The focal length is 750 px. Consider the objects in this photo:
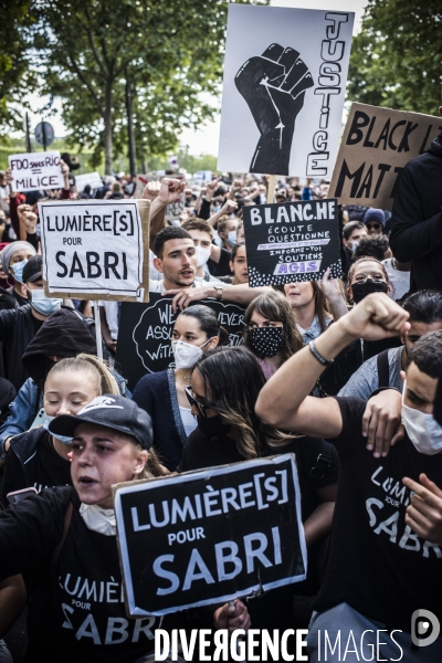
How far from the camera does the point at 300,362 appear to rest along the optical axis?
8.56ft

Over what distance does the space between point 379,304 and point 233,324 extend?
9.15ft

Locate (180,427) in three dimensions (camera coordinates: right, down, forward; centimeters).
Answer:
(-22, 53, 414)

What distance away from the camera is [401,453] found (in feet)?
9.34

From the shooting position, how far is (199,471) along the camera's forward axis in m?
2.58

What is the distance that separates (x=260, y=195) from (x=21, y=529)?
1251cm

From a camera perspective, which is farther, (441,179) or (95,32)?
(95,32)

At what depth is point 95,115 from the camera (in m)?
33.8

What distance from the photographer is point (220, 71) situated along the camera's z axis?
29.7m

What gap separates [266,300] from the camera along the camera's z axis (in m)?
4.36

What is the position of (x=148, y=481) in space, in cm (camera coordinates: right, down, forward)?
(-24, 51, 254)

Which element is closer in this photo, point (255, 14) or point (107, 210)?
point (107, 210)

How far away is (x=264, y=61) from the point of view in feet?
18.9

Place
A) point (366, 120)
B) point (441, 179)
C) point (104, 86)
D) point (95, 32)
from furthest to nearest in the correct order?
1. point (104, 86)
2. point (95, 32)
3. point (366, 120)
4. point (441, 179)

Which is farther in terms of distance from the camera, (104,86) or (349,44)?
(104,86)

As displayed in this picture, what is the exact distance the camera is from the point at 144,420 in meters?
2.92

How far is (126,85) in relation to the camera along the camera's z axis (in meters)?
28.2

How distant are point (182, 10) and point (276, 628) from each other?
26189mm

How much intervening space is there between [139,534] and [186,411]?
168cm

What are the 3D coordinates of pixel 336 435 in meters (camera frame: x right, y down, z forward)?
(0.45, 0.40, 2.89)

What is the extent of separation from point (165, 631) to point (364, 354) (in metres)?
2.44

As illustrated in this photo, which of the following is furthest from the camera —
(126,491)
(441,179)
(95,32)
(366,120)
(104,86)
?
(104,86)

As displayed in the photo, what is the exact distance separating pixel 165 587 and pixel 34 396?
2096 mm
